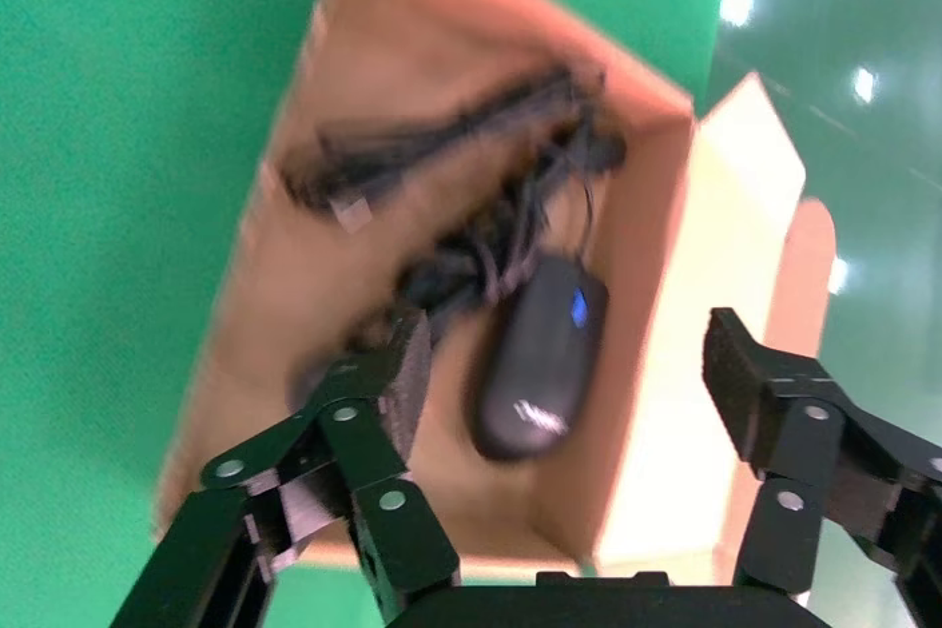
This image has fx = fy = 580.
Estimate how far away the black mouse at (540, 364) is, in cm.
29.8
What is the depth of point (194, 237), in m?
0.216
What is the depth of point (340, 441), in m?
0.102
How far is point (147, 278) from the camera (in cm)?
20.9
